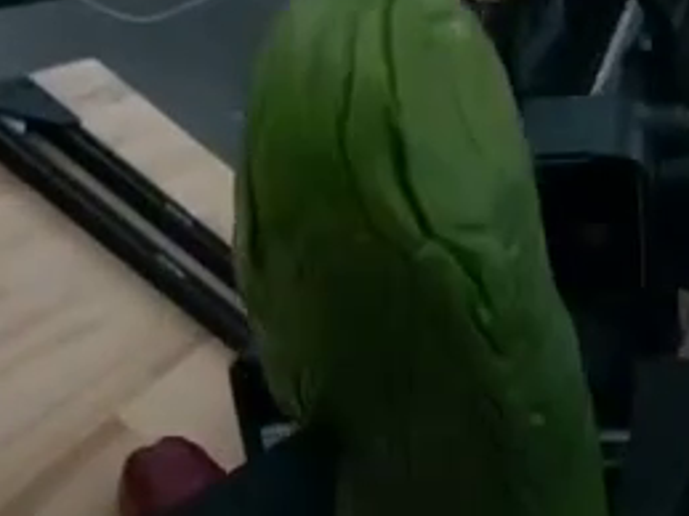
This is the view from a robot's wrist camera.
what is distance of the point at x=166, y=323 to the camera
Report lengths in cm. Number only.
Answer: 66.8
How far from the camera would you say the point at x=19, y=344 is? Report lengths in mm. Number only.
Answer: 593
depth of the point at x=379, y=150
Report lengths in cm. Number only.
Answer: 10.1
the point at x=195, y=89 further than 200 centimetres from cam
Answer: yes
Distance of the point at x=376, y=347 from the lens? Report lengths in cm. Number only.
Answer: 11.3
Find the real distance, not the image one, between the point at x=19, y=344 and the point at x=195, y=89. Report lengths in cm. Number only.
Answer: 206.3
